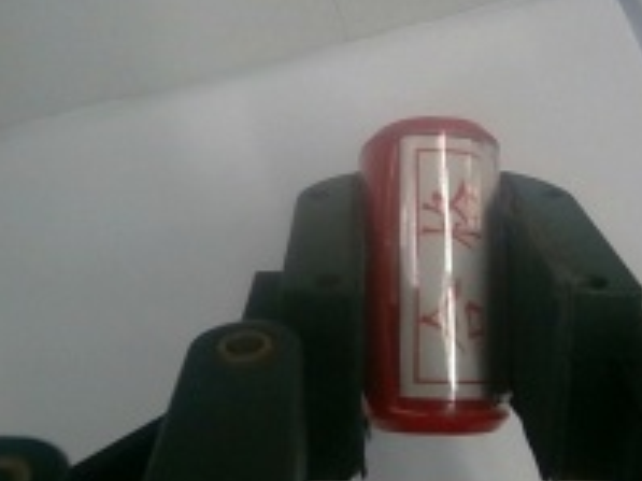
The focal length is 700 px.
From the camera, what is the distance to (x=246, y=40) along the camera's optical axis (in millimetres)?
148

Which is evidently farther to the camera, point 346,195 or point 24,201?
point 24,201

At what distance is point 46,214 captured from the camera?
14.0 cm

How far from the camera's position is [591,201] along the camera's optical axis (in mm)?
136

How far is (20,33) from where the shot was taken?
0.489ft

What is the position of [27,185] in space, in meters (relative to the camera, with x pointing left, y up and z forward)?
(0.058, 0.011, 0.141)

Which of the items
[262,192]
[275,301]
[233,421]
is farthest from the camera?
[262,192]

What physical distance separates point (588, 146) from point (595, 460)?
7.8 centimetres

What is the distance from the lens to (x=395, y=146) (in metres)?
0.104

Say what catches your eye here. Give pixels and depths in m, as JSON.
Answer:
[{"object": "red seal stamp", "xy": [433, 285], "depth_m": 0.095}, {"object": "white paper", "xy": [120, 230], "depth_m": 0.139}]

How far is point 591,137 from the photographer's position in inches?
5.46

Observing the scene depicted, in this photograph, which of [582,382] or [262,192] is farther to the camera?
[262,192]

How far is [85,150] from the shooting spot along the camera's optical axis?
14.3cm

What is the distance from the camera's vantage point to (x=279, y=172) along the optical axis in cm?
14.0

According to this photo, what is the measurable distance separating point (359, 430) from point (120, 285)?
0.072 m

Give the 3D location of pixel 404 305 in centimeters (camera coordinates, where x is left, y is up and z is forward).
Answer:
(-1.2, -0.9, 9.5)
